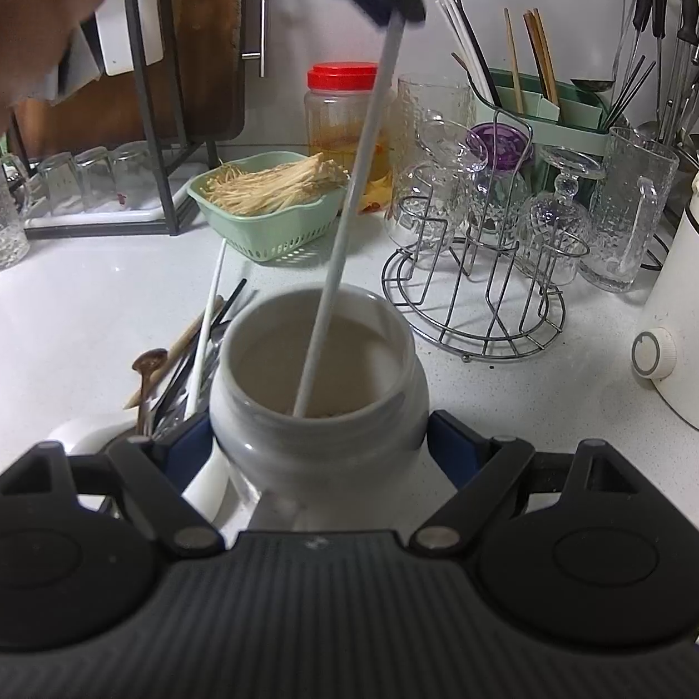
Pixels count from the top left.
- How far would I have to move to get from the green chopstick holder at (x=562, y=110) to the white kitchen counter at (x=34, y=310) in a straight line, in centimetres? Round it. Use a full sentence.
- The green chopstick holder at (x=562, y=110) and the white kitchen counter at (x=34, y=310) are 61 centimetres apart.
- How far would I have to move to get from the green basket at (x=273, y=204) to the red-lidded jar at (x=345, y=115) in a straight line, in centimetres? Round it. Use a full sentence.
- The green basket at (x=273, y=204) and the red-lidded jar at (x=345, y=115) are 13 centimetres apart.
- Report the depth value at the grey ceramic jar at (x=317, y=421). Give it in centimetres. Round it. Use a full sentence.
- In camera coordinates, the grey ceramic jar at (x=317, y=421) has a depth of 11 centimetres.
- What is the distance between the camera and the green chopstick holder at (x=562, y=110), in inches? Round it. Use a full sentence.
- The green chopstick holder at (x=562, y=110) lies at roughly 14 inches from the camera.
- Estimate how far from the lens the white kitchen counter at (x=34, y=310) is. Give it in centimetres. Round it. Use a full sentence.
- The white kitchen counter at (x=34, y=310) sits 36 centimetres from the camera.
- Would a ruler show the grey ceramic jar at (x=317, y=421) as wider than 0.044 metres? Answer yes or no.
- Yes
